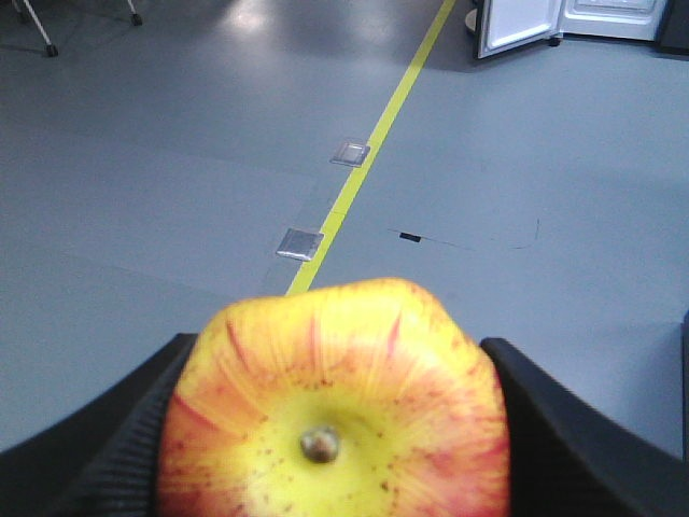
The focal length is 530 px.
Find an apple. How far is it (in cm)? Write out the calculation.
Position in the image: (342, 401)
Edge pixels: (171, 397), (502, 397)
Size in the image = 502 - 171 = 331 px
True size ≈ 6.1 cm
Depth = focal length × true size / size in the image = 530 × 6.1 / 331 = 9.8 cm
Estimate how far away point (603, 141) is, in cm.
180.9
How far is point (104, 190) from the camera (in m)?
1.898
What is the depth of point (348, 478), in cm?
9.3
